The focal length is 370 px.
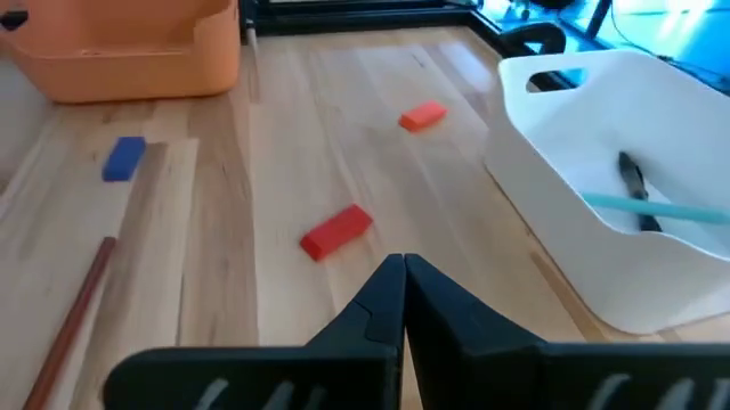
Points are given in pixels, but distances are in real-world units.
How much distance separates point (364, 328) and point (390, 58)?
441 mm

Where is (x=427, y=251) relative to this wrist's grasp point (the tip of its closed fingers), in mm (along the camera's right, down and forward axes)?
(27, 12, 138)

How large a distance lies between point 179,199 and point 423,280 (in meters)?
0.241

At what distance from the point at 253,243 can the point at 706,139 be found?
32.2 centimetres

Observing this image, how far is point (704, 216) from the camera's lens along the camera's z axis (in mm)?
255

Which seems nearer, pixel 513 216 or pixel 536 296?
pixel 536 296

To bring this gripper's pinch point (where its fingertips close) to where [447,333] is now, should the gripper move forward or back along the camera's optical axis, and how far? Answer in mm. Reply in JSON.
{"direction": "back", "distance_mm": 46}

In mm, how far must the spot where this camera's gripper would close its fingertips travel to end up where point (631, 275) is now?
144

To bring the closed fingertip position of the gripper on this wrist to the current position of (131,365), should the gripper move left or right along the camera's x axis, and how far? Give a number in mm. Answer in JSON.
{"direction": "left", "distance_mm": 33}

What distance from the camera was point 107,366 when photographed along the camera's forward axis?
18.6cm

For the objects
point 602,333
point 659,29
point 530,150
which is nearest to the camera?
point 602,333

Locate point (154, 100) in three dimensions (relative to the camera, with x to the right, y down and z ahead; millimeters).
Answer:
(-214, -104, 363)

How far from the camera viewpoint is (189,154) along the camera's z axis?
1.010 ft

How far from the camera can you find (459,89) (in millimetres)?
406

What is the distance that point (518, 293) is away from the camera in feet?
0.747

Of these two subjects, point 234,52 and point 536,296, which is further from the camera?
point 234,52

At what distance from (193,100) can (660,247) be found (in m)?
0.388

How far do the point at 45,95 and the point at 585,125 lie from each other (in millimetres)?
493

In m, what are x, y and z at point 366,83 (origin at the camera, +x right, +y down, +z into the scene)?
(-0.005, -0.134, 0.405)

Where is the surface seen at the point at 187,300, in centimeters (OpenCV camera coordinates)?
(-10.7, 5.5, 21.4)

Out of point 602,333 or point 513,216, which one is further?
point 513,216

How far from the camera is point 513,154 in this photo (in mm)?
263

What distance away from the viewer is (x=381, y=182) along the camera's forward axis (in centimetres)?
29.3

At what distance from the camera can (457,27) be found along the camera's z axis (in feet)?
1.762

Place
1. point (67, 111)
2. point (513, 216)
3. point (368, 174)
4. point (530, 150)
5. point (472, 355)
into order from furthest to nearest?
point (67, 111) → point (368, 174) → point (513, 216) → point (530, 150) → point (472, 355)

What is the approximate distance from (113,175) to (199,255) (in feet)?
0.366

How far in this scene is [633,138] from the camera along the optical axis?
30.9 centimetres
